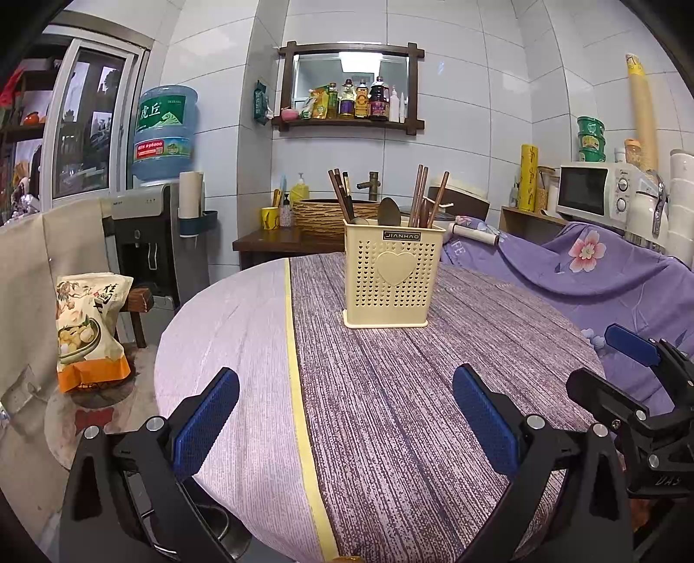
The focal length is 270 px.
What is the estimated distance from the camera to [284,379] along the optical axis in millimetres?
282

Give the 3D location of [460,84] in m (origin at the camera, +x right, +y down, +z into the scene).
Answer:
(0.621, -1.129, 1.024)

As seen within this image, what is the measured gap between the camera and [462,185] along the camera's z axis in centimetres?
107.3

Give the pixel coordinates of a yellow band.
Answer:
(299, 412)

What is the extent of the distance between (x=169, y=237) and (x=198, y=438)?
0.94 meters

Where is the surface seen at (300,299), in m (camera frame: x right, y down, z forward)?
(-0.084, 0.015, 0.485)

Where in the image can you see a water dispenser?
(161, 225)

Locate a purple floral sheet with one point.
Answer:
(586,277)

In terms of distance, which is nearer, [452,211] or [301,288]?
[301,288]

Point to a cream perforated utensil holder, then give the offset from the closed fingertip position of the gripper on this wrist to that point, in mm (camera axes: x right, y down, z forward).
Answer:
[393,277], offset (65, -54, 239)

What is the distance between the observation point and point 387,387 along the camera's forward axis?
276 mm

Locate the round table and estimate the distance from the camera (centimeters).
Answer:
(412, 390), 27.2 centimeters

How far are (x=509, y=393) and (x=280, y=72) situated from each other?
163.2cm

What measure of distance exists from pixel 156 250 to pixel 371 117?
1093 mm

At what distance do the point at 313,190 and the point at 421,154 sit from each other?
600mm

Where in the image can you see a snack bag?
(89,329)

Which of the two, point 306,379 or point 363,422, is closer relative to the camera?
point 363,422

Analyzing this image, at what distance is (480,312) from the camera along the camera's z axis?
1.490ft

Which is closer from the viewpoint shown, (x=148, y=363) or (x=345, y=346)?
(x=345, y=346)

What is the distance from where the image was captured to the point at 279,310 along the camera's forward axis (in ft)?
1.44

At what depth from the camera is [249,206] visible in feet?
3.58

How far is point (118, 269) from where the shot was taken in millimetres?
795

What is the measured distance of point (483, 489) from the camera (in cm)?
14.9
